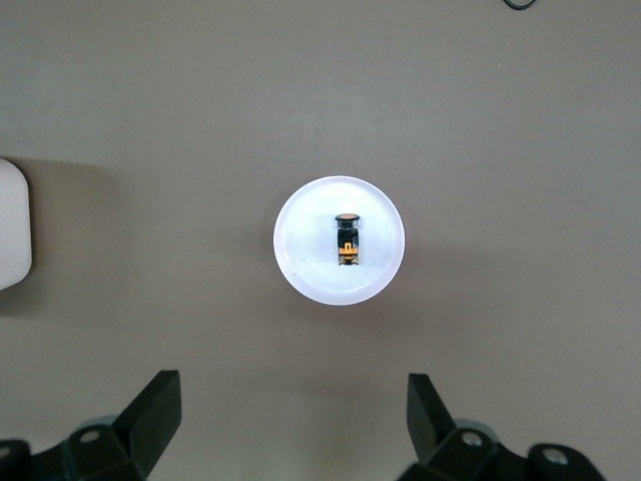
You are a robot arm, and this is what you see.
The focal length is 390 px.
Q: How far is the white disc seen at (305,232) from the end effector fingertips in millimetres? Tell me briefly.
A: It measures 407 millimeters.
